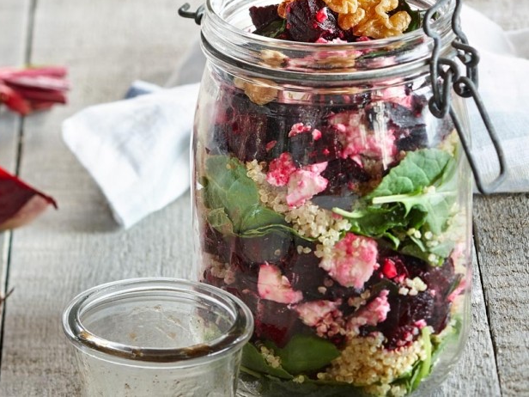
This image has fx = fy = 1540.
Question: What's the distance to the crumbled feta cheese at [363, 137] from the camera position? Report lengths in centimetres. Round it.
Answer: 55 cm.

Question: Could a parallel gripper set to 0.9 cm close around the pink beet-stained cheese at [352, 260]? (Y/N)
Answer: N.

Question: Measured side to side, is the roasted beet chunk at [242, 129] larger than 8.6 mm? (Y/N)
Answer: Y.

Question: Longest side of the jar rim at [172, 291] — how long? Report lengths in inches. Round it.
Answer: 3 in.

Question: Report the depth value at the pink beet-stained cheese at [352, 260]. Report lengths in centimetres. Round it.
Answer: 56 cm.

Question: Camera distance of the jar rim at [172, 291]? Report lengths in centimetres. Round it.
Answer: 60 cm.

